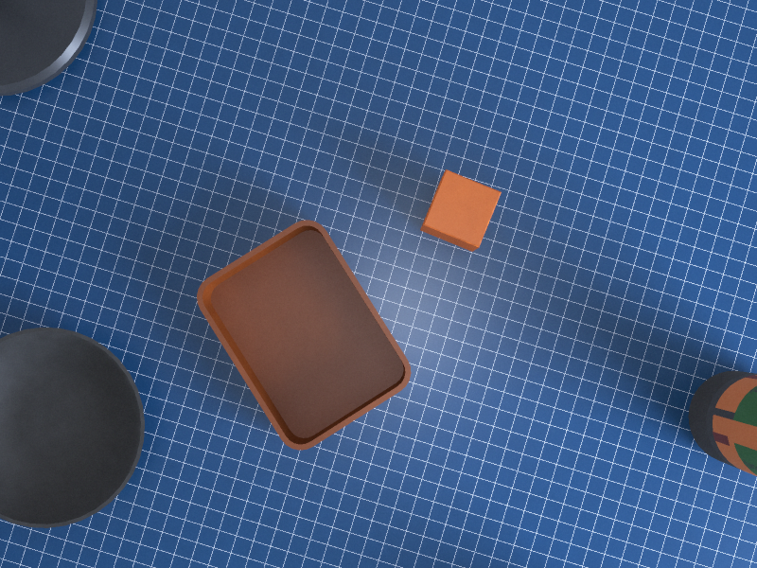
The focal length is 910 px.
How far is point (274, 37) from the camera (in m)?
0.760
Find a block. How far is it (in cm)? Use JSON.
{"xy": [460, 211], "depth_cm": 70.9}
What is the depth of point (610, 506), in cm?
74.8
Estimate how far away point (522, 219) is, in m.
0.756
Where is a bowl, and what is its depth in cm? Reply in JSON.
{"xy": [63, 427], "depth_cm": 74.2}
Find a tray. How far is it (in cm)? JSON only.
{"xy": [304, 334], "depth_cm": 74.8}
